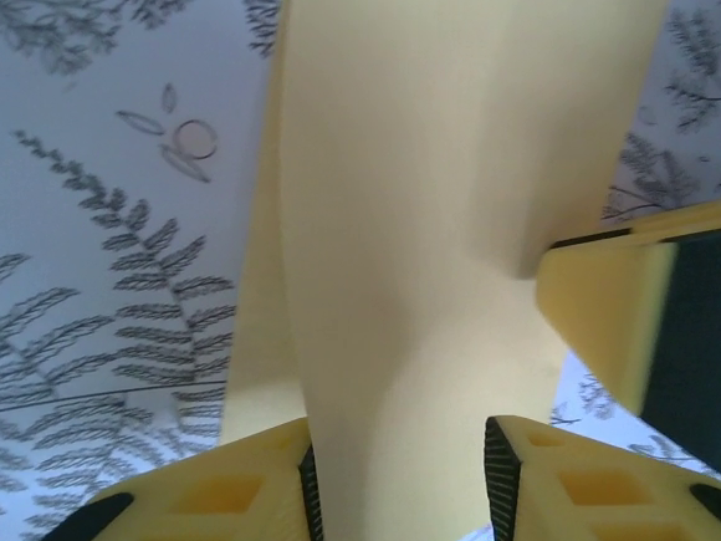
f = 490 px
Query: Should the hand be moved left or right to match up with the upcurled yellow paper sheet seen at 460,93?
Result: Right.
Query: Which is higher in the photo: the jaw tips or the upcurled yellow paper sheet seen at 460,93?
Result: The upcurled yellow paper sheet seen at 460,93.
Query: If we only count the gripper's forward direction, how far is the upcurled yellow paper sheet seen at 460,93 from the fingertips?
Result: 4.7 centimetres.
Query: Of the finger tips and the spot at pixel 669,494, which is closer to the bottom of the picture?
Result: The spot at pixel 669,494.
